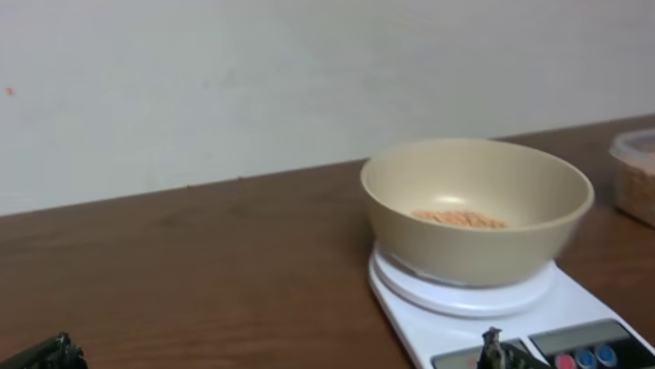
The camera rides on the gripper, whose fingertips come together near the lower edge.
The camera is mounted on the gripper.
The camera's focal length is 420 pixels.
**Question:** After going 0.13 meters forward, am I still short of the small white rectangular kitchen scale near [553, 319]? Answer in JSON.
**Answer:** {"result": true}

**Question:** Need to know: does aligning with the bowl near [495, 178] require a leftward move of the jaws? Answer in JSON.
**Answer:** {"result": false}

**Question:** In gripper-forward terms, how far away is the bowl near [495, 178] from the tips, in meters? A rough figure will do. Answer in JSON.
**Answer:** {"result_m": 0.29}

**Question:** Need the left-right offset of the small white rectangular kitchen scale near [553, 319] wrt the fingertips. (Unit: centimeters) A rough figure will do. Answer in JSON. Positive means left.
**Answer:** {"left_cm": -19}

